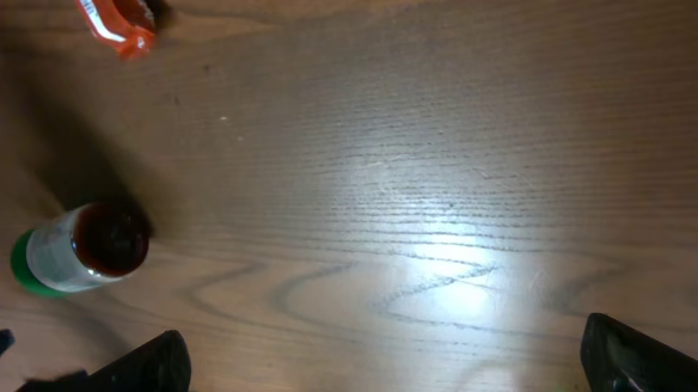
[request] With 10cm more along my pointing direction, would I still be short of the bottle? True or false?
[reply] True.
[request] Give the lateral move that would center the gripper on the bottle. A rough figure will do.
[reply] Looks like 23cm to the left.
